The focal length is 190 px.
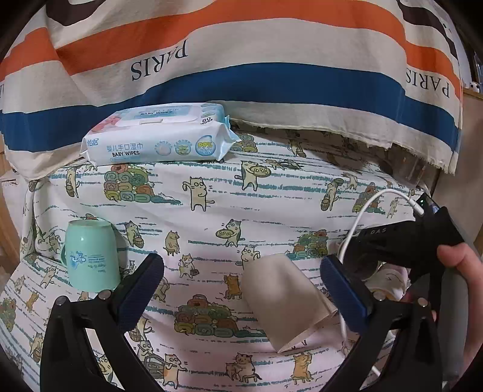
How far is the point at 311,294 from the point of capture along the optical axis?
16.5cm

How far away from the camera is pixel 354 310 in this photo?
6.1 cm

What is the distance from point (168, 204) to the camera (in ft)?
0.78

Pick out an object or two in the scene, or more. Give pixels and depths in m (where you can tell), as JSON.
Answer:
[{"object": "striped cloth", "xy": [242, 60], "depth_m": 0.209}, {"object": "white cable", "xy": [356, 219]}, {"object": "mint green mug", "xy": [91, 256], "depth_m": 0.173}, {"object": "beige paper cup", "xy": [283, 299], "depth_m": 0.162}]

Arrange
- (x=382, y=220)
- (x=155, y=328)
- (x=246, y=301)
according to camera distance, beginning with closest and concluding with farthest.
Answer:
1. (x=155, y=328)
2. (x=246, y=301)
3. (x=382, y=220)

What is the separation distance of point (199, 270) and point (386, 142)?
343 millimetres

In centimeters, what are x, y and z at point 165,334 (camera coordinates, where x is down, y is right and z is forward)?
(14.9, -8.4, 15.6)

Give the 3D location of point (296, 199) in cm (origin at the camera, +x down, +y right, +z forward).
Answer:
(-0.3, 8.0, 25.6)

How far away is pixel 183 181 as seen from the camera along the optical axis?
0.733 feet

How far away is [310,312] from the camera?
0.472 feet

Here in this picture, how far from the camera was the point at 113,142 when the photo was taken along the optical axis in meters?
0.18

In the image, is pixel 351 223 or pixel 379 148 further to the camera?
pixel 379 148

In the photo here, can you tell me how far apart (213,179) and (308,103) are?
182 mm

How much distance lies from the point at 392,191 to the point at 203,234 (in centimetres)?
37.1

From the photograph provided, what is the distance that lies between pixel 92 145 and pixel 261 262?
262 millimetres

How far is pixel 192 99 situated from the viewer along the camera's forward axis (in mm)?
255

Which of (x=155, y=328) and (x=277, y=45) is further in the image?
(x=277, y=45)

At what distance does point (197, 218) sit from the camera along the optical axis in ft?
0.83
